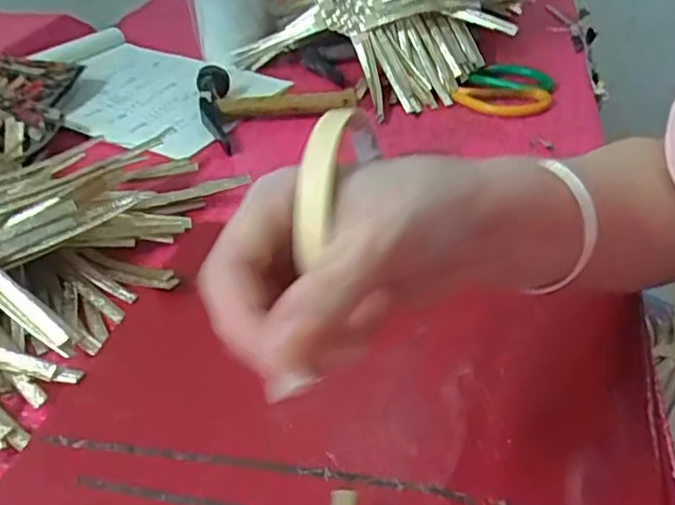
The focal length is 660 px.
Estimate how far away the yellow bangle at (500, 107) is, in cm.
64.1
